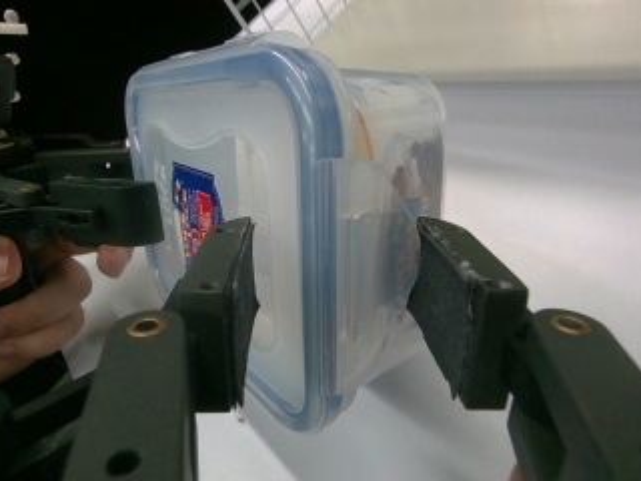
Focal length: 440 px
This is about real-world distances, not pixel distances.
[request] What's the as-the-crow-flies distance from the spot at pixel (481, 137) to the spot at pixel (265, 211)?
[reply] 155 mm.
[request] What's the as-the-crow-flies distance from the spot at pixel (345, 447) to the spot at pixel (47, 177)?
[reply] 182 mm.
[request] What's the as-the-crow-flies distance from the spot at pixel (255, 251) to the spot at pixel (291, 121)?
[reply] 38 mm.
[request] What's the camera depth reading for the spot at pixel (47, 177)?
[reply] 205 mm.
